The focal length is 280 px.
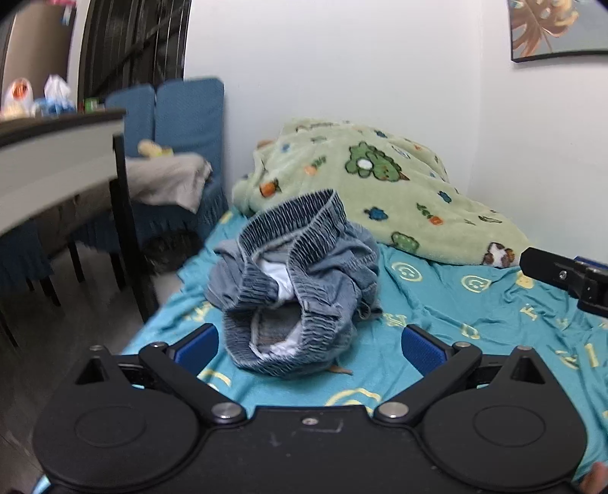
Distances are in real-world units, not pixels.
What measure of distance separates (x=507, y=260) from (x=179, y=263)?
3.091 feet

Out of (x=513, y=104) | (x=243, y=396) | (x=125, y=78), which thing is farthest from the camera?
(x=125, y=78)

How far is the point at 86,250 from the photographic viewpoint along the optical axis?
1.285 m

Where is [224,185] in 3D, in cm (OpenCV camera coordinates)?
(-41.5, -36.0, 128.2)

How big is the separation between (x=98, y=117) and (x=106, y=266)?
98.5cm

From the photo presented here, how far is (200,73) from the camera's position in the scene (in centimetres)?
103.7

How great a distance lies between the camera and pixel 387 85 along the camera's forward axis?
105.2 cm

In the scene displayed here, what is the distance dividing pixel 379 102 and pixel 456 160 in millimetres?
470

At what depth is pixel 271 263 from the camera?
15.61 inches

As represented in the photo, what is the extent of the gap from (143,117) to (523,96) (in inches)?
63.91

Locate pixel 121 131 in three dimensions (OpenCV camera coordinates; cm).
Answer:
(-50.4, -34.1, 56.5)

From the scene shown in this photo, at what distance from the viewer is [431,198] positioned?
2.405 ft

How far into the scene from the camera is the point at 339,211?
36.3 centimetres

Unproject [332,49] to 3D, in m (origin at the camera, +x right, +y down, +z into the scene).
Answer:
(0.093, -0.922, 0.986)

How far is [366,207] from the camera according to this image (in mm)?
691

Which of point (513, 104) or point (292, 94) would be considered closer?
point (513, 104)

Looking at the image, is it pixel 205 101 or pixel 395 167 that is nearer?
pixel 395 167

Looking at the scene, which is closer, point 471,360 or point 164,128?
point 471,360

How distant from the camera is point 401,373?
0.318m

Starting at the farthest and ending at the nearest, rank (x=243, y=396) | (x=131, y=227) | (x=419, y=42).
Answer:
(x=419, y=42)
(x=131, y=227)
(x=243, y=396)

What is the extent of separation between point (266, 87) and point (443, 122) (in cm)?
82.9

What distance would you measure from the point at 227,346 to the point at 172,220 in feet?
2.569

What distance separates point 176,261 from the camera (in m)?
0.820
